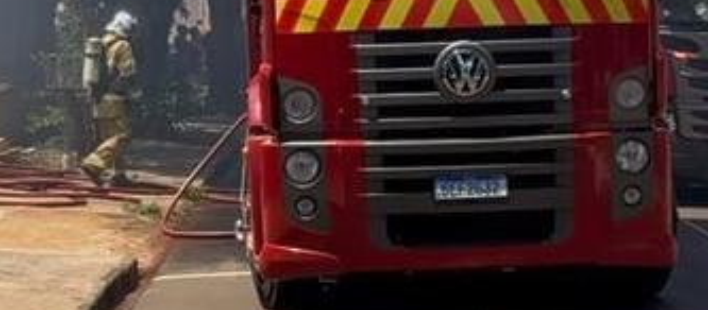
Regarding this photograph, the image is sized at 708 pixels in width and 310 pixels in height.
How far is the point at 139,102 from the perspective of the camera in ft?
102

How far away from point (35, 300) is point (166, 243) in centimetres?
533

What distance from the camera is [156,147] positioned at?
96.6 ft

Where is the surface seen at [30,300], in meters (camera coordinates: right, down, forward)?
(-1.98, 0.89, 13.85)

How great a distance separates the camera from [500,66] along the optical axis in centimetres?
1263

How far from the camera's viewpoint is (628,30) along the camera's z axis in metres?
12.7

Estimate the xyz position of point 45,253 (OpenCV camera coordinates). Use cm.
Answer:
(-229, 73, 1677)

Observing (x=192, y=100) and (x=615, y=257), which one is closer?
(x=615, y=257)

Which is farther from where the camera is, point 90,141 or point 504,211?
point 90,141

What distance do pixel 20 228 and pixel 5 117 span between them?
927 cm

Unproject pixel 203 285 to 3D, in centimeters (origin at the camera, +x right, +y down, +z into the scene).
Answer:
(-107, 92, 1595)

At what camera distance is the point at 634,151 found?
12822 mm

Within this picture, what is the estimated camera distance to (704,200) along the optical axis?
23.2m

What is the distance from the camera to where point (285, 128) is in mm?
12785

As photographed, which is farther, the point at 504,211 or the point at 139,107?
the point at 139,107

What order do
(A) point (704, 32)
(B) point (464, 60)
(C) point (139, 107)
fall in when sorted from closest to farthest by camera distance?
(B) point (464, 60), (A) point (704, 32), (C) point (139, 107)

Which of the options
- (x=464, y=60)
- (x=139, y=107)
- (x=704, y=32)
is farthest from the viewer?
(x=139, y=107)

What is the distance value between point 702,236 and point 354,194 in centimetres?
665

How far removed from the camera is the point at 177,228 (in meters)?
20.3

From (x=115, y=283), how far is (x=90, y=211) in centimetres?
547

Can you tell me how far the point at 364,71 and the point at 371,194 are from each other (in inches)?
27.6

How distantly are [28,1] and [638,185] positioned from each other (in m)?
21.9

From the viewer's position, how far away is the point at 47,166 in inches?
992
